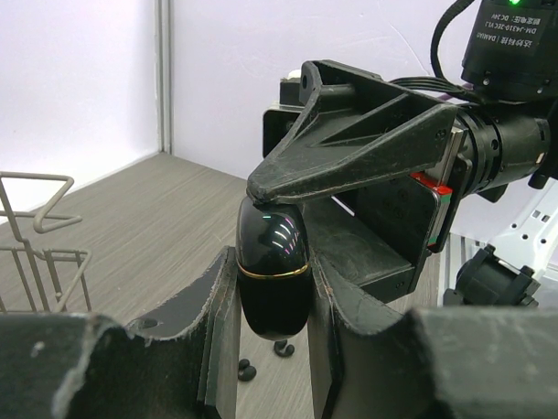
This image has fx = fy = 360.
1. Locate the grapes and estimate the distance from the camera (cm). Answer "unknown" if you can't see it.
unknown
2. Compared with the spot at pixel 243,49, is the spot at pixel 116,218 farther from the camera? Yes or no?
No
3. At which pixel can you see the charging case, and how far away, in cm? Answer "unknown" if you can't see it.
273,265, 10.3 cm
